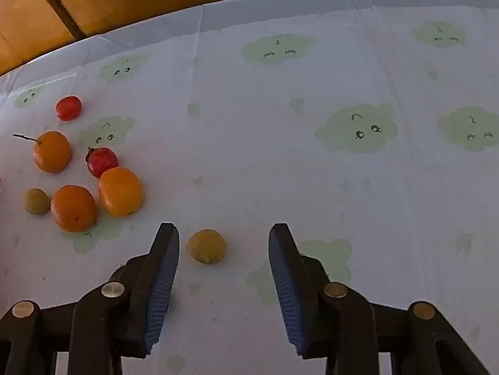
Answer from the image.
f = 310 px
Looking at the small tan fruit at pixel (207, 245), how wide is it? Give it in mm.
Around 26 mm across.
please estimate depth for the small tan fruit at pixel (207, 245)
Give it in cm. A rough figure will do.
19 cm.
